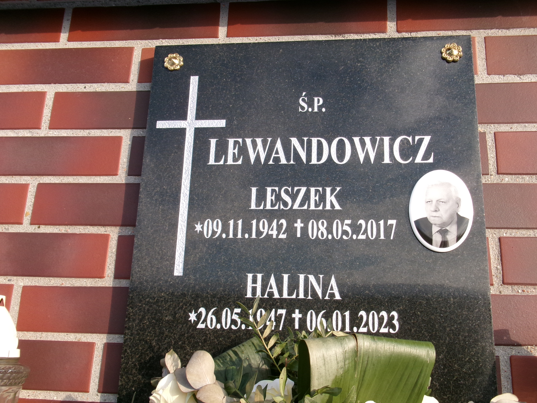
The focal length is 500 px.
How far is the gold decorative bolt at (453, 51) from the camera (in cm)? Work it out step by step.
Edges: (441, 52), (462, 52)
True size ~ 3.0 cm
Size in the image = 462 - 441 = 21 px
Distance = focal length * true size / size in the image = 500 * 3.0 / 21 = 71.4 cm
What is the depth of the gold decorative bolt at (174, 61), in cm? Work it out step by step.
Edges: (164, 63), (183, 63)
True size ~ 2.9 cm
Size in the image = 183 - 164 = 19 px
Distance = focal length * true size / size in the image = 500 * 2.9 / 19 = 76.3 cm
